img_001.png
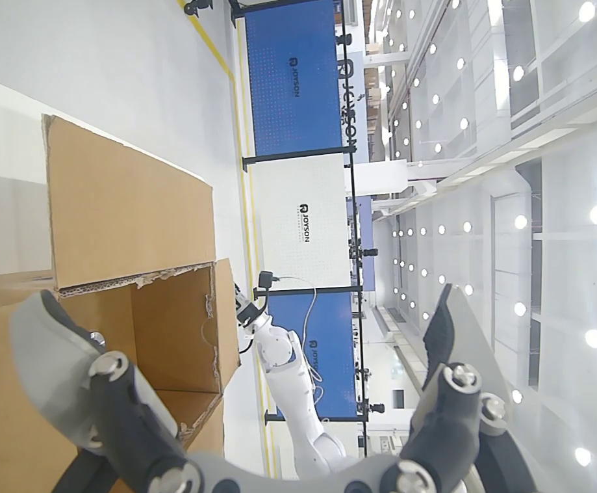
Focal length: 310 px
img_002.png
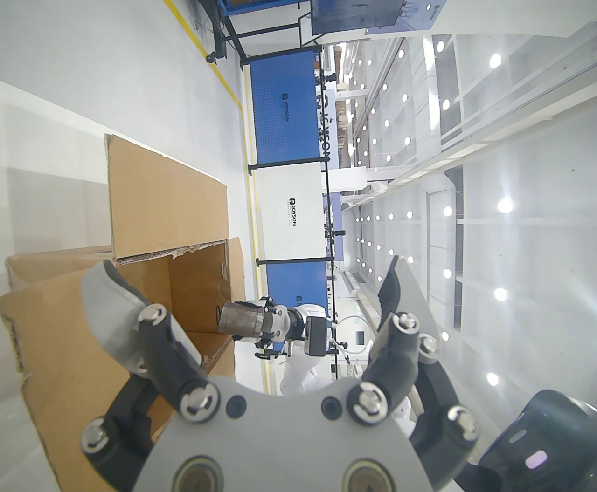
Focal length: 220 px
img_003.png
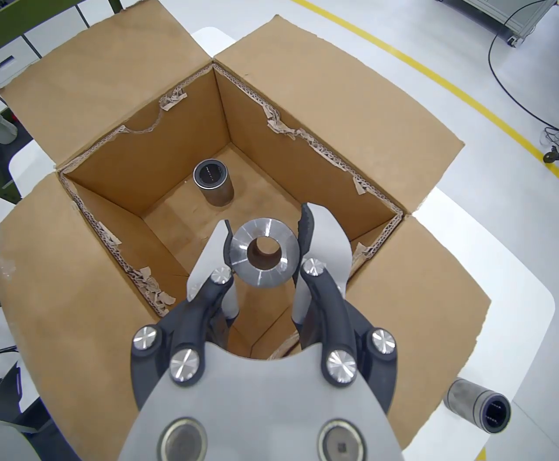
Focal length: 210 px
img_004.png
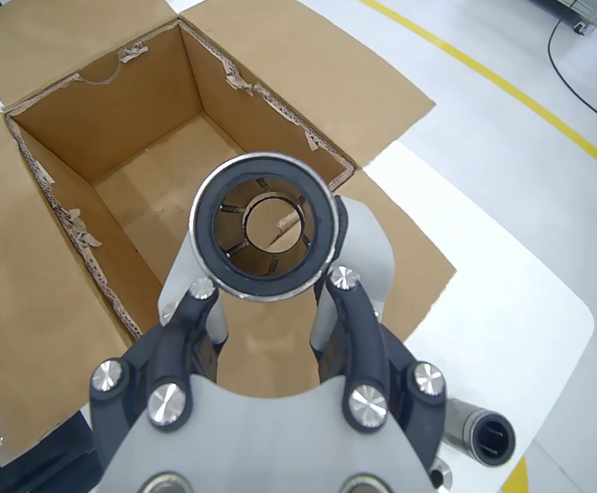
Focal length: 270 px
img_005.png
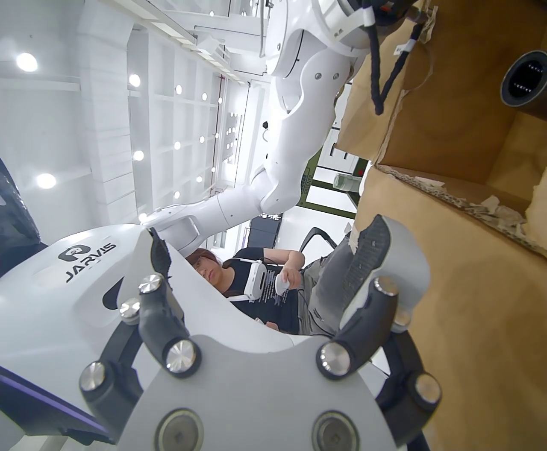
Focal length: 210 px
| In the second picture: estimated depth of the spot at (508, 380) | 11ft |
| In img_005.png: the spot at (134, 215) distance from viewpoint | 16ft |
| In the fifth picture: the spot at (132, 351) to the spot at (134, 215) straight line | 19ft |
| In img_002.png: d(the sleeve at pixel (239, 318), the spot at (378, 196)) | 24ft |
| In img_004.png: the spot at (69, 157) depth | 1ft |
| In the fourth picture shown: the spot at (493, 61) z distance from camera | 5ft |
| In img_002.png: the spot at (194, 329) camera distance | 2ft |
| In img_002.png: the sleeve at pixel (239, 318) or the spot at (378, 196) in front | The sleeve at pixel (239, 318) |
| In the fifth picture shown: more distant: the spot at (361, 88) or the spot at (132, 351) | The spot at (361, 88) |
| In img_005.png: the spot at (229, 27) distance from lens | 14ft |
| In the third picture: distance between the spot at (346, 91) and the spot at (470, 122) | 6ft |
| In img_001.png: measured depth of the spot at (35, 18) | 3ft |
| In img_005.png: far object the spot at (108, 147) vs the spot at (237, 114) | The spot at (237, 114) |
